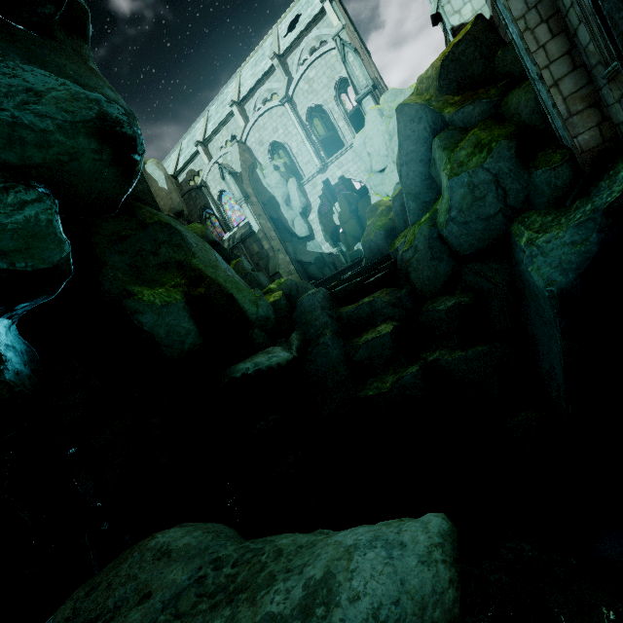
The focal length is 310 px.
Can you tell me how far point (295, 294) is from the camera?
1205cm

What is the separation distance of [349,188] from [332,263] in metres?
18.0

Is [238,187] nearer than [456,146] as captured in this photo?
No

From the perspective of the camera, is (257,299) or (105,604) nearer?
(105,604)

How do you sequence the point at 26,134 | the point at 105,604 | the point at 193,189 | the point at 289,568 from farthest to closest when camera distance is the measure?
the point at 193,189 > the point at 26,134 > the point at 105,604 > the point at 289,568

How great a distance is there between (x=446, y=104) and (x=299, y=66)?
26.6 m

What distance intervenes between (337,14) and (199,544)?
34679mm

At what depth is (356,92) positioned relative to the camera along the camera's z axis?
19641 millimetres

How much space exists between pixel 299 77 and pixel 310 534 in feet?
99.6

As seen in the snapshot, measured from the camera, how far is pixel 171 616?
362cm

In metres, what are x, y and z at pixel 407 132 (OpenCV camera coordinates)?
(2.77, -5.15, 8.98)

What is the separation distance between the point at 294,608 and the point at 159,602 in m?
2.10

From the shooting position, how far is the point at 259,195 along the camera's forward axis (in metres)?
27.9

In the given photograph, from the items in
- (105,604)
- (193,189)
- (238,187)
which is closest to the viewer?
(105,604)

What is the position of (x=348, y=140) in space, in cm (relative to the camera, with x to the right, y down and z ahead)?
(302, -1377, 2511)

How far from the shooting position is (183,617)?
3523 mm

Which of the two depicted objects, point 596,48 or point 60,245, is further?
point 60,245

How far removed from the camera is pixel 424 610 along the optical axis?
2.54 meters

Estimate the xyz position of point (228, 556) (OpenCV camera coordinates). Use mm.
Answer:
(-1161, 3414, 4344)

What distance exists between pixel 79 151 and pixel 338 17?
28578 mm

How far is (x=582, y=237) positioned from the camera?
16.7 ft

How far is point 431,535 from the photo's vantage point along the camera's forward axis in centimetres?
303

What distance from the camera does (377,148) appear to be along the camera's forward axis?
62.4 ft
